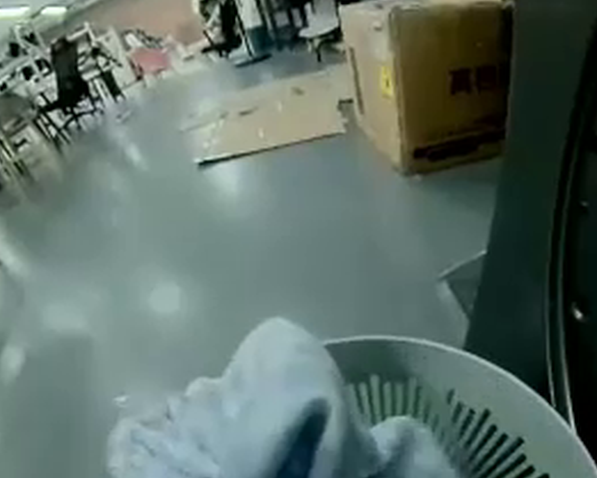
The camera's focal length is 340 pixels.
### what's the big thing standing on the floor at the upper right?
a cardboard box

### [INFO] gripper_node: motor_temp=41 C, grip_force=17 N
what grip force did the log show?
17 N

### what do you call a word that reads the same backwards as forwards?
a palindrome

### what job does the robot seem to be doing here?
It seems to be handling laundry, moving cloth into or out of a basket.

### Of the two, the point at column 44, row 364 and the basket @ column 520, row 433, which is closest to the camera?
That would be the basket @ column 520, row 433.

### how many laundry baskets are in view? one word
One

### For this image, determine the depth of the point at column 556, row 451.
207 mm, roughly.

